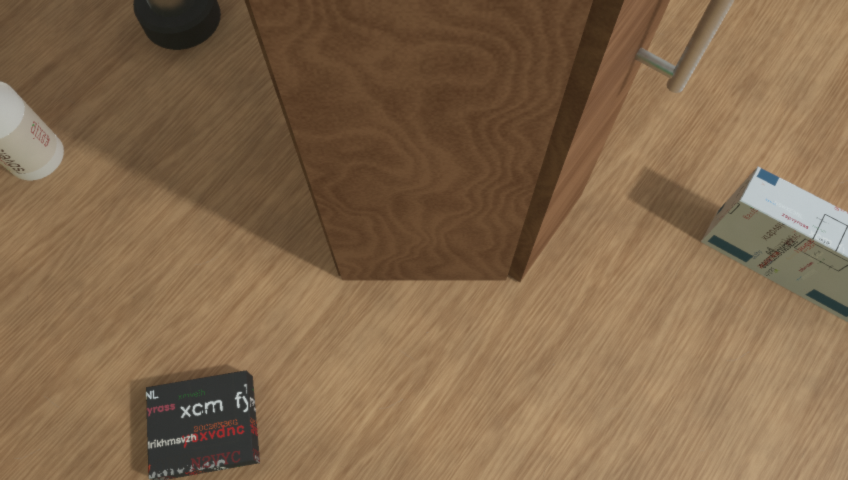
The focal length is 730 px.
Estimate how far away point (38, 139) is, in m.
0.679
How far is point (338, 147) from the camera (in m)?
0.442
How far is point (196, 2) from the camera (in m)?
0.751
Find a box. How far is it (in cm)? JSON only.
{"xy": [201, 425], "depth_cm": 59.7}
